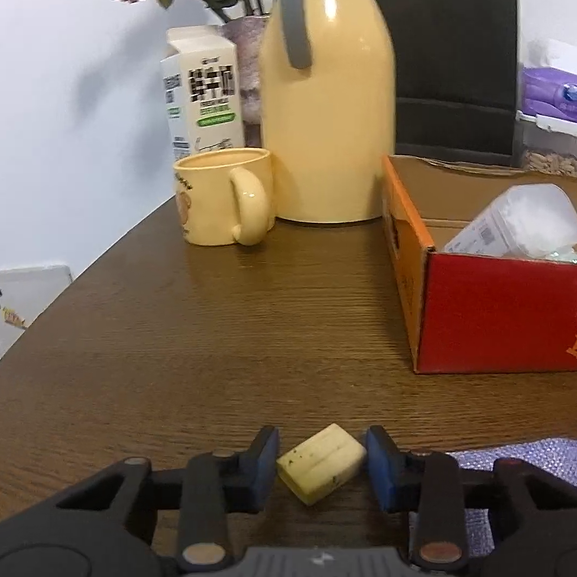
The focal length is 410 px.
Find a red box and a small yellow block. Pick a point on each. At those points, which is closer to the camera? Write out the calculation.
Red box: at (544, 310), depth ≈ 17.6 cm
Small yellow block: at (322, 465), depth ≈ 14.4 cm
Compare the depths: 14.4 < 17.6
Closer: small yellow block
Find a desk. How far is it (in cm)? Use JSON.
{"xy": [229, 343], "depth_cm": 23.6}
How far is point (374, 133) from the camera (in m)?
0.352
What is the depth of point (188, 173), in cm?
31.9
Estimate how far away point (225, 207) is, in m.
0.332
